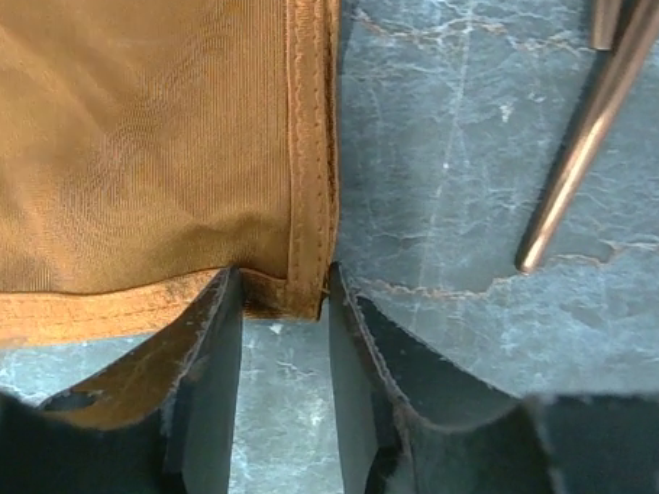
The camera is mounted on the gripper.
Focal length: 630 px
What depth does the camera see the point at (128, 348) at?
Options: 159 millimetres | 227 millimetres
159 millimetres
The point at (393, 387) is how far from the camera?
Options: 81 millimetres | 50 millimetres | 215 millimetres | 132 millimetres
81 millimetres
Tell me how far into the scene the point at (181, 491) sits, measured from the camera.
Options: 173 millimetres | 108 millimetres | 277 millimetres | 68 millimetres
68 millimetres
